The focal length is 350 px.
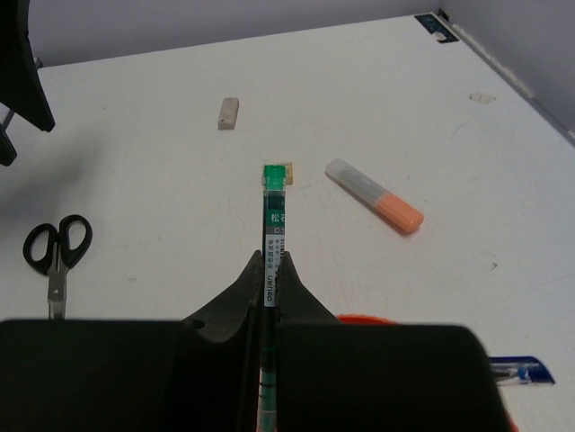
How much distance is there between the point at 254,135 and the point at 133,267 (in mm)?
216

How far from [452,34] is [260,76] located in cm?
33.2

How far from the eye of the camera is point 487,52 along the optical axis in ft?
1.841

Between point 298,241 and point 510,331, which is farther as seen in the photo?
point 298,241

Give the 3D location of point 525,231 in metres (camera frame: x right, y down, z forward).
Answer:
(0.227, 0.010, 0.333)

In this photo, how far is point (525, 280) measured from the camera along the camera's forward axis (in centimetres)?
30.2

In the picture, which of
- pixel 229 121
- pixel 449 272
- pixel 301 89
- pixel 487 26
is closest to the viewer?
pixel 449 272

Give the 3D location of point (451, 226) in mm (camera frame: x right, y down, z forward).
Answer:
(160, 5, 342)

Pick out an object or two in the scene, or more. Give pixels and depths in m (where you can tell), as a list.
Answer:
- dark pen [271,217]: 0.142 m
- orange-capped marker [373,193]: 0.355 m
- white eraser [229,112]: 0.461 m
- orange organizer cup [364,317]

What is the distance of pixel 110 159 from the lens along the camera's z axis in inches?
16.98

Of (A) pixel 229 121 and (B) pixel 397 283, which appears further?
(A) pixel 229 121

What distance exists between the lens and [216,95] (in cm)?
50.5

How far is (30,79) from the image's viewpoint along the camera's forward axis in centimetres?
30.7

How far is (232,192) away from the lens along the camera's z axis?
38.6cm

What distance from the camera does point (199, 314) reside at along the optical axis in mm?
86

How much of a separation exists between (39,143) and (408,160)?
1.545ft

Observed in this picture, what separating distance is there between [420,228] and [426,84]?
0.261 m

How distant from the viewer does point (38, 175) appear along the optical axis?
16.59 inches
